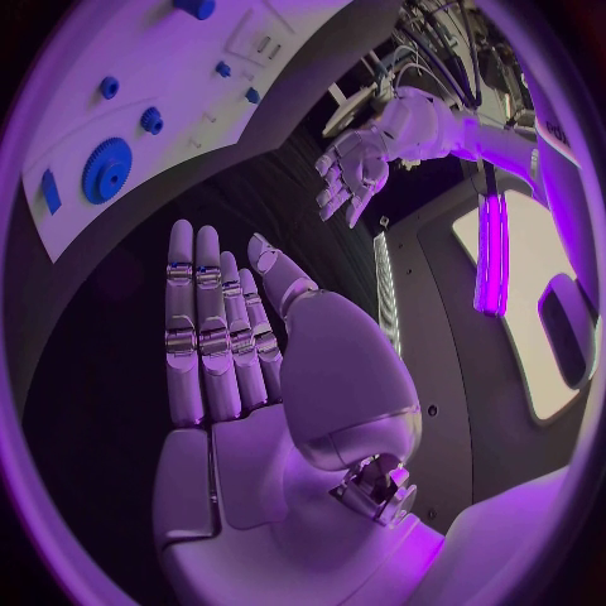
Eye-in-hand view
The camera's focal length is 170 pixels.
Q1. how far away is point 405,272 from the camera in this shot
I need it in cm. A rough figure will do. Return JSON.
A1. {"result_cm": 205}

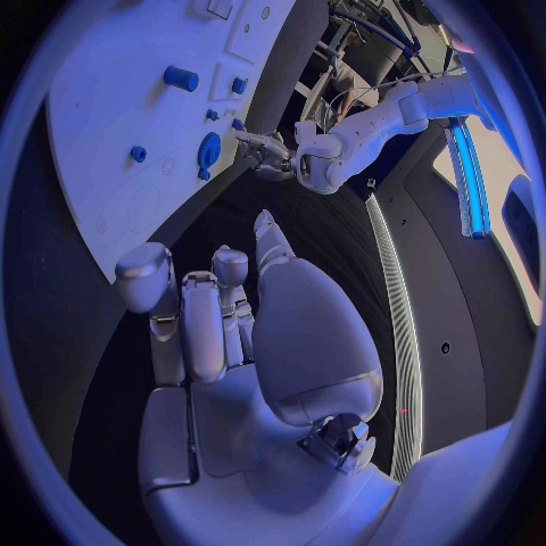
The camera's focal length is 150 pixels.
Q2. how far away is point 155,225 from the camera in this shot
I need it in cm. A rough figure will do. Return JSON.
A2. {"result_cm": 21}

